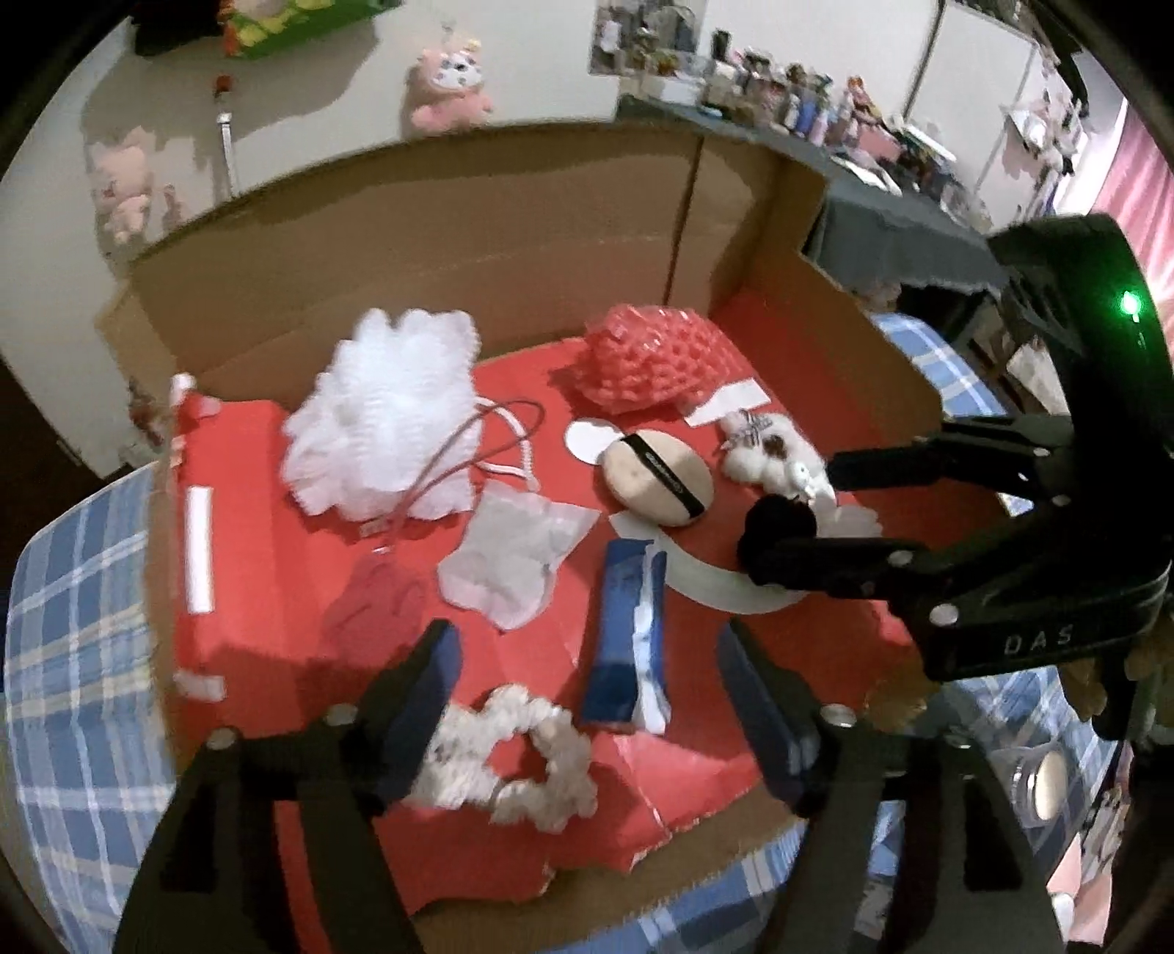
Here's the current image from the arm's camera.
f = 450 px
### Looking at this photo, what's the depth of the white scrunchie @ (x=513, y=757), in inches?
around 6.0 inches

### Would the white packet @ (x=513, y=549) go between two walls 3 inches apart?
yes

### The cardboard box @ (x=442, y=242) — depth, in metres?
around 0.174 metres

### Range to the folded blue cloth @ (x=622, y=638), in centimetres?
around 16.3 centimetres

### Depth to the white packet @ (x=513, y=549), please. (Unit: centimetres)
around 18.1 centimetres

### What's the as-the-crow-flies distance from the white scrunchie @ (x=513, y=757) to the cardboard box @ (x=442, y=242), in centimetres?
around 22.3 centimetres

